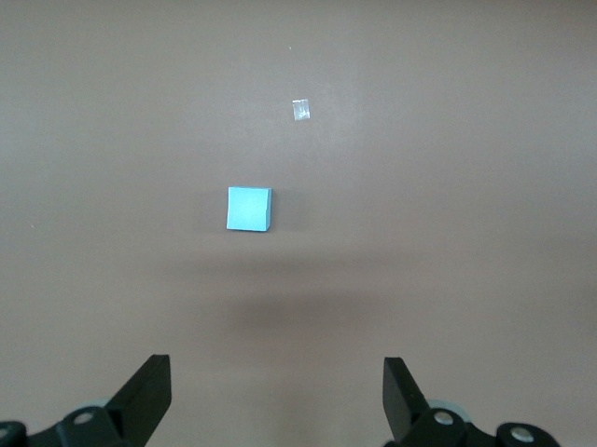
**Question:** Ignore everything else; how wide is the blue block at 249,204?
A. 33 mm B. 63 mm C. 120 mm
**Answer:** B

